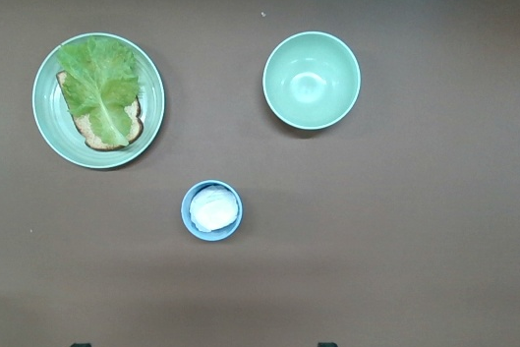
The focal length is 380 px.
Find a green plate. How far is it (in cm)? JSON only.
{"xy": [53, 119], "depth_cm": 57.8}
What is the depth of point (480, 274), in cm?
59.2
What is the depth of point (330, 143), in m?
0.584
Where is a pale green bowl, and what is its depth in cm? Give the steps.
Position in the image: (311, 80)
Edges: (277, 115), (346, 45)
Apparent span = √((346 - 277)² + (115 - 45)²) = 98 px
Actual span ≈ 13.2 cm
Distance = focal length × actual span / apparent span = 380 × 13.2 / 98 = 51.2 cm
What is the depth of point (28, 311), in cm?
61.5
